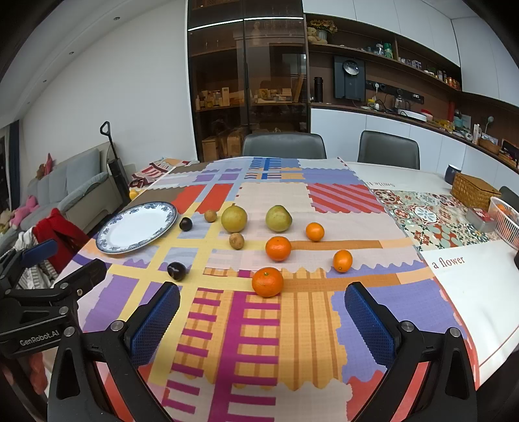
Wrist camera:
Once the photo is flipped left to right, which side of the frame holds the blue-and-white plate seen at x=139, y=224, left or right?
A: left
B: right
Answer: B: right
After the wrist spins the camera 360 degrees about its viewing axis, where does the blue-and-white plate seen at x=139, y=224 appear, left or right?
A: right
B: left
Answer: B: left
